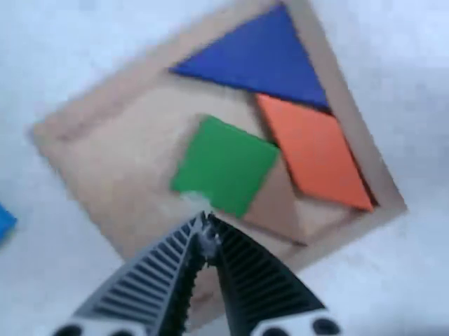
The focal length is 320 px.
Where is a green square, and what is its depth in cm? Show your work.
Position in the image: (224, 164)
Edge pixels: (186, 150), (262, 184)
Size in pixels = √((262 − 186)² + (184 − 150)²) = 83 px
True size ≈ 3.6 cm
Distance = focal length × true size ÷ size in pixels = 320 × 3.6 ÷ 83 = 13.9 cm
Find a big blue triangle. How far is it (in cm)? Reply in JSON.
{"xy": [259, 59], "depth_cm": 12.2}
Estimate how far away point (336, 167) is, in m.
0.134
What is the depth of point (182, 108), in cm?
13.4
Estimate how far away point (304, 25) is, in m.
0.120
